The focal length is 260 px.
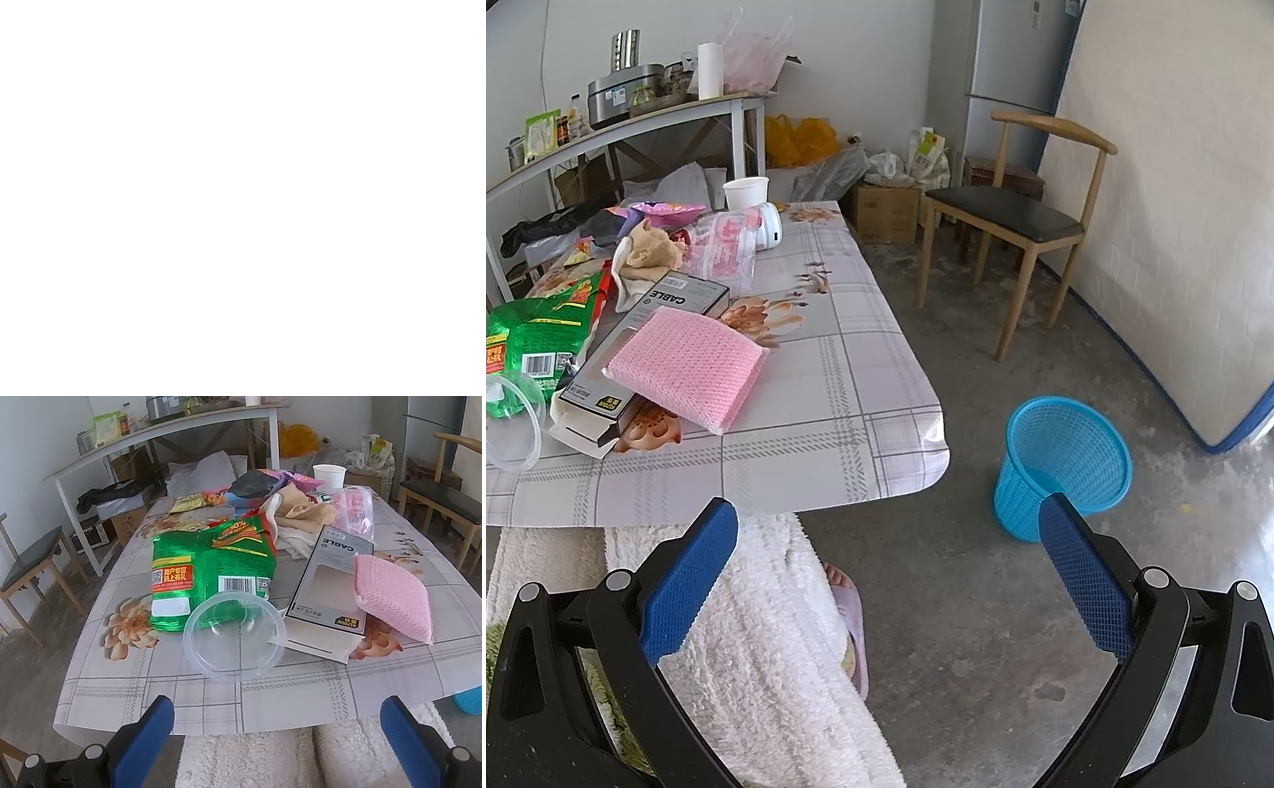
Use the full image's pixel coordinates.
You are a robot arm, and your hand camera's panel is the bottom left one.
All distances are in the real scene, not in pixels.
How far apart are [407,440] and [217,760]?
2.012 m

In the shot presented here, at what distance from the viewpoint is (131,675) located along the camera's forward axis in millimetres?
247

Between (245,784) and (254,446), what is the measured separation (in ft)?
6.128

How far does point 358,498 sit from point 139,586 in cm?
39.8

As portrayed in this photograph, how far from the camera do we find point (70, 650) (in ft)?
3.303

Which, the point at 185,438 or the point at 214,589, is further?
the point at 185,438

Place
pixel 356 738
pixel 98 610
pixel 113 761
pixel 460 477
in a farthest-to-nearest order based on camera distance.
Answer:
pixel 460 477 > pixel 98 610 > pixel 356 738 > pixel 113 761

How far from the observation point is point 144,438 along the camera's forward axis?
2.935 ft

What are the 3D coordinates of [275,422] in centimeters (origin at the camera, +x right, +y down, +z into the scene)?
(10.8, -68.8, 85.4)

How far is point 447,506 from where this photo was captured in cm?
70.3

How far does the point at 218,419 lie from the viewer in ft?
2.779

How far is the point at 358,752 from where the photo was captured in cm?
17.5

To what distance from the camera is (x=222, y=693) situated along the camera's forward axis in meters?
0.218

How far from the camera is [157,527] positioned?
1.824ft

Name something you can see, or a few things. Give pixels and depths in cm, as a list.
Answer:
- table [241,707]: 20.5 cm

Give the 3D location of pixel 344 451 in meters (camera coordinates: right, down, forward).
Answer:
(0.590, -0.890, 1.305)

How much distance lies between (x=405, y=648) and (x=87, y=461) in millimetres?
1367

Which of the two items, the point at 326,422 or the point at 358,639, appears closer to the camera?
the point at 358,639
